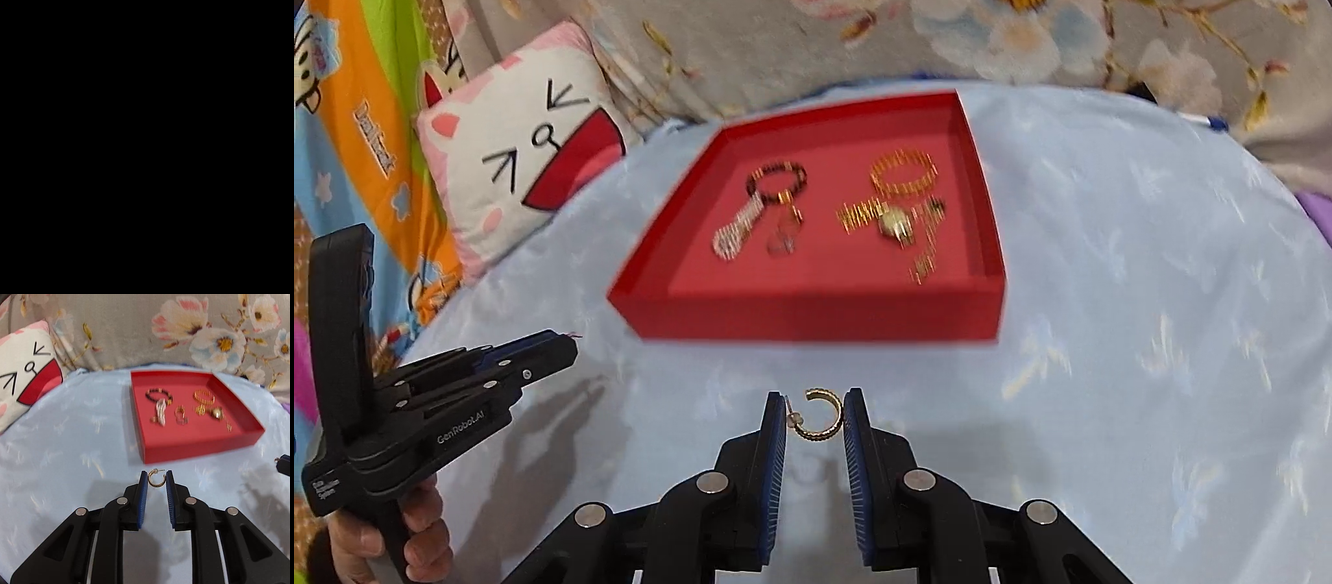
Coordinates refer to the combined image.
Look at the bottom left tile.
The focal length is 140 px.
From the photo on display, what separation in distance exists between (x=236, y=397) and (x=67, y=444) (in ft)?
1.231

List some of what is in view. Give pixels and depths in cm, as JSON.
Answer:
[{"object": "red tray", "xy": [198, 450], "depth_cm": 19.1}]

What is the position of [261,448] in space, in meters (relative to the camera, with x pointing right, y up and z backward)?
(0.256, -0.022, -0.222)

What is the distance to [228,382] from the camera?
1.254ft

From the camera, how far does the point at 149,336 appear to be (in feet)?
1.183

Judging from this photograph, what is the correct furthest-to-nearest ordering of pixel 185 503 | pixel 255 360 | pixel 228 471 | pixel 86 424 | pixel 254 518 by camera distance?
pixel 255 360, pixel 86 424, pixel 228 471, pixel 254 518, pixel 185 503

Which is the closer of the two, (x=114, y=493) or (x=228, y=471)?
(x=114, y=493)

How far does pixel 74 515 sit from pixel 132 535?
97mm

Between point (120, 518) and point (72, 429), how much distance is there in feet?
0.771

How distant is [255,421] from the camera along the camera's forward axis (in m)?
0.217

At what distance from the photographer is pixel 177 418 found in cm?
27.1

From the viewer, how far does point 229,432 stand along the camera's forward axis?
253mm

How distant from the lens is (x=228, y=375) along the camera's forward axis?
0.436 meters

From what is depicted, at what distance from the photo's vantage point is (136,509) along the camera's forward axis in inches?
2.95

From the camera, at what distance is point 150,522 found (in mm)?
143

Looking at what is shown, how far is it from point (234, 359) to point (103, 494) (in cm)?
59.4

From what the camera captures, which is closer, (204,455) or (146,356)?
(204,455)

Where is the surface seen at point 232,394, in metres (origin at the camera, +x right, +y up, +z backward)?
(0.213, 0.110, -0.274)
